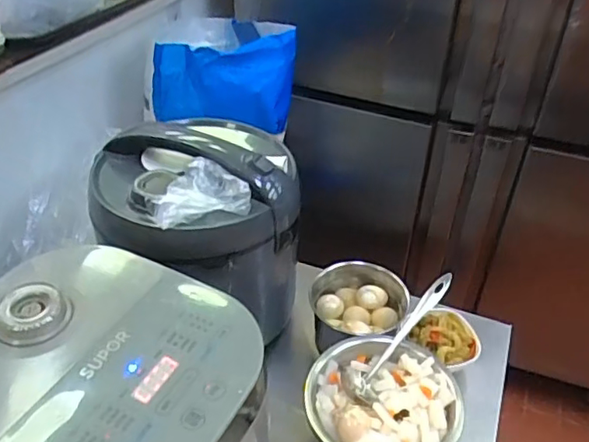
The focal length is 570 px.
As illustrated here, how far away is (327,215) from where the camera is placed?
191.7cm

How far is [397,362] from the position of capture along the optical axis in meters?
0.76

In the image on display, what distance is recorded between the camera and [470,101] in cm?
167.3

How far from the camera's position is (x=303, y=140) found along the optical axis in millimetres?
1435

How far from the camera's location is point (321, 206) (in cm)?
185.0

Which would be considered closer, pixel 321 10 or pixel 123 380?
pixel 123 380

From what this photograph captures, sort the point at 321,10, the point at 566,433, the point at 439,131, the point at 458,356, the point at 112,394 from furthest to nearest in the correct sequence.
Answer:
the point at 566,433
the point at 321,10
the point at 439,131
the point at 458,356
the point at 112,394

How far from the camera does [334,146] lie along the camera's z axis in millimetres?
1506

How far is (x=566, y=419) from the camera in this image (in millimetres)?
1607

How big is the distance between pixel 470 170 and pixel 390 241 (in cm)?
78.6

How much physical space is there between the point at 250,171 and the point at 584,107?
86.8cm

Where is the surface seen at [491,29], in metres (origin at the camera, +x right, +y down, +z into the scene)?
(0.519, -0.503, 1.485)

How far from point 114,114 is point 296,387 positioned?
586mm

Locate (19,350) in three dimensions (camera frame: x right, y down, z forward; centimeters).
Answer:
(-25.6, 12.1, 54.6)

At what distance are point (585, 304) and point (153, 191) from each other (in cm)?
147.9

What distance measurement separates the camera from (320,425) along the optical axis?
0.66 meters

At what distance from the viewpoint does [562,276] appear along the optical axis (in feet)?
5.58

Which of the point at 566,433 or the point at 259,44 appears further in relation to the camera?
the point at 566,433

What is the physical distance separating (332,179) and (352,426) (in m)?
1.08

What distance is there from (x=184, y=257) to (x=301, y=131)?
778mm

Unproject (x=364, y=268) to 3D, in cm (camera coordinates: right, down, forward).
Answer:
(11.0, 7.3, 88.9)

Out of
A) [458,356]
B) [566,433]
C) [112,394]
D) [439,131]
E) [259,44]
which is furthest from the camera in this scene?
[566,433]

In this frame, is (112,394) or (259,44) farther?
(259,44)
